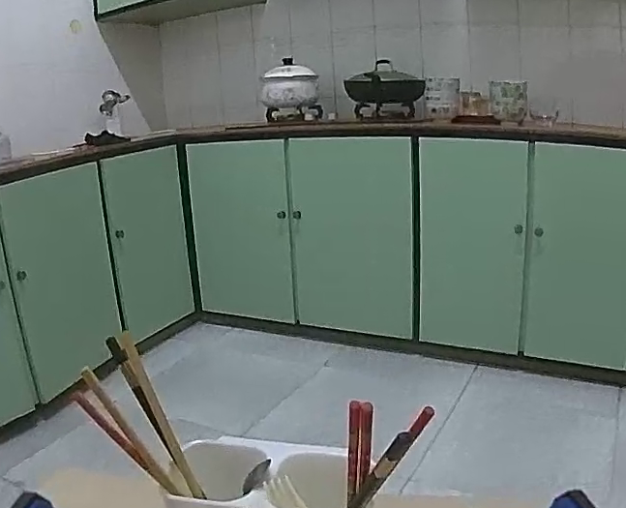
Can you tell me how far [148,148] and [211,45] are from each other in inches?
34.04

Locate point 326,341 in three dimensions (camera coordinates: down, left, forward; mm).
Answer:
(322, -51, 2191)

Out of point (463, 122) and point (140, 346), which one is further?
point (140, 346)

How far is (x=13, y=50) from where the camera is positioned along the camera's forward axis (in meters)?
2.088

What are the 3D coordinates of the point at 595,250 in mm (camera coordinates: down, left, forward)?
(-32, -843, 1639)

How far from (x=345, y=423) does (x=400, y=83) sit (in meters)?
1.174

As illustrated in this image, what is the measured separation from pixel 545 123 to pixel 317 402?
45.49 inches

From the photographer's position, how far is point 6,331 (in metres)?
1.569

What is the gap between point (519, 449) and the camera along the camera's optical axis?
142.3 centimetres

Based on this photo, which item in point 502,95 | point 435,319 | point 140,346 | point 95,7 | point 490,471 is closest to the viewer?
point 490,471

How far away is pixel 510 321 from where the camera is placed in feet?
5.993

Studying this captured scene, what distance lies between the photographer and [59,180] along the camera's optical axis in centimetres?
173.8

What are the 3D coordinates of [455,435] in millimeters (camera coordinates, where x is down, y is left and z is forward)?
(482, -386, 1515)

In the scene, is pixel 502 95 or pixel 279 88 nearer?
pixel 502 95

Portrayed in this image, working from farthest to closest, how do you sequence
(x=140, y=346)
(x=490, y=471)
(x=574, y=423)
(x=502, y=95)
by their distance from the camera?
1. (x=140, y=346)
2. (x=502, y=95)
3. (x=574, y=423)
4. (x=490, y=471)

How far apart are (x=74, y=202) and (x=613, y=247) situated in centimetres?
166.8

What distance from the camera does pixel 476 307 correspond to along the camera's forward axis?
1872mm

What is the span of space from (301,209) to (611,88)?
4.076 ft

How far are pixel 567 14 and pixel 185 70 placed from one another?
1.783 m

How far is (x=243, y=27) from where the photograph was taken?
2.609m

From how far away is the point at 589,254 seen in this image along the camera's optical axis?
1.649 meters

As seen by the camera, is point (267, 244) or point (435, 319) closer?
point (435, 319)

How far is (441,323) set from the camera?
1.949 meters
